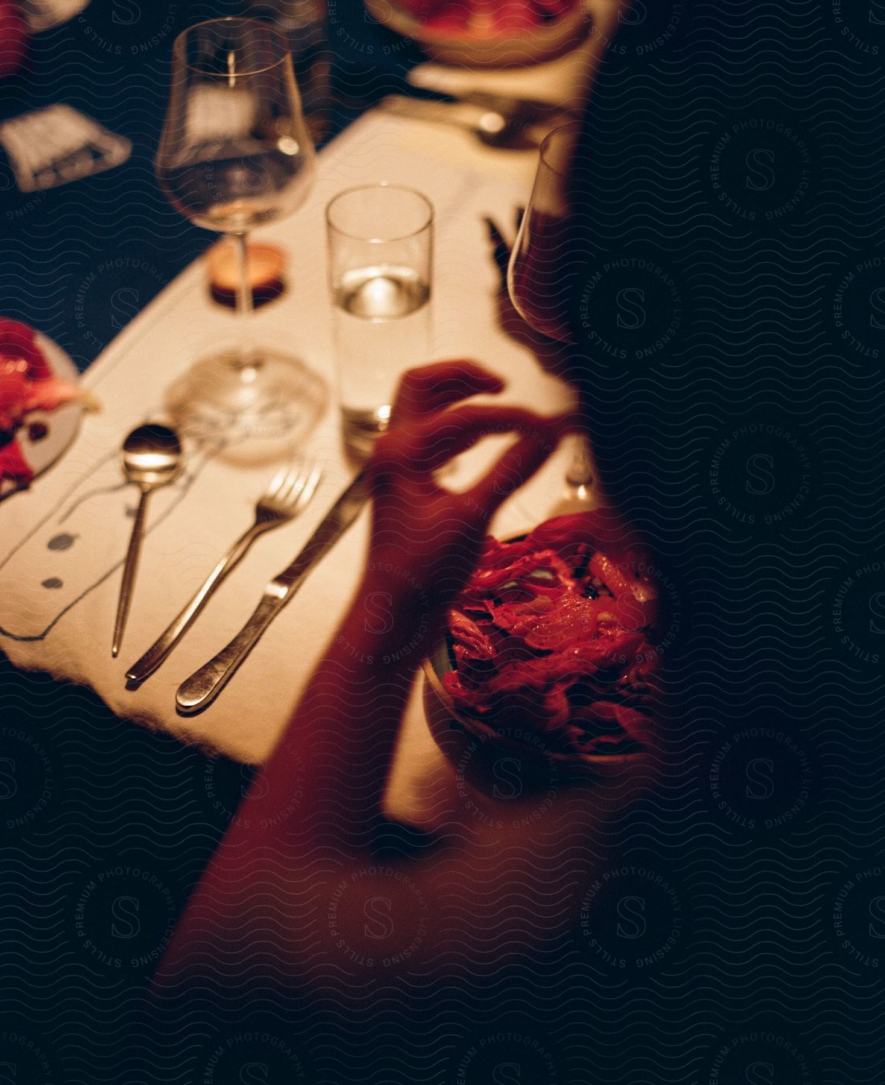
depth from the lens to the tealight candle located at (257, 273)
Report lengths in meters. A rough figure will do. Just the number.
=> 0.74
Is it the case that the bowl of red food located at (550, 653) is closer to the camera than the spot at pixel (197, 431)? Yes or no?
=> yes
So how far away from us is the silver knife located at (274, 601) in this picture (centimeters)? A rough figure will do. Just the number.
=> 60
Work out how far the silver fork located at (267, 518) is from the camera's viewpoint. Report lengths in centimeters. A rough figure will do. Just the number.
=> 63
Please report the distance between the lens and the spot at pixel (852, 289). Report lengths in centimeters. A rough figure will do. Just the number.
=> 65
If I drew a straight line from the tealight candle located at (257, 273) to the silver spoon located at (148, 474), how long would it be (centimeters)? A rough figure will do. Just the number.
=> 16
